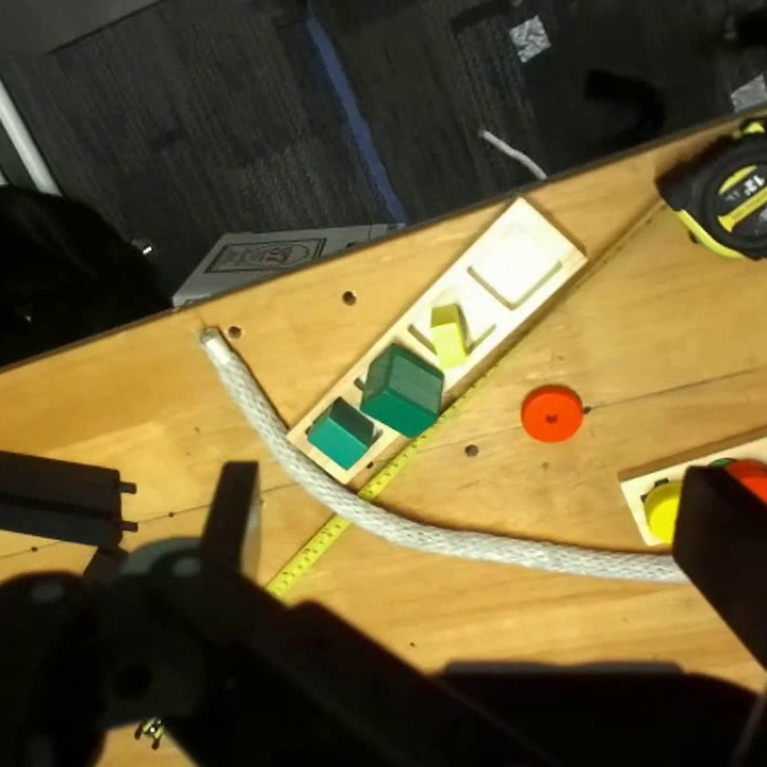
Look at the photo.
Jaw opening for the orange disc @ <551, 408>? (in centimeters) 3.7 centimeters.
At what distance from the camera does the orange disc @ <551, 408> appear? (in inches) 19.0 inches.
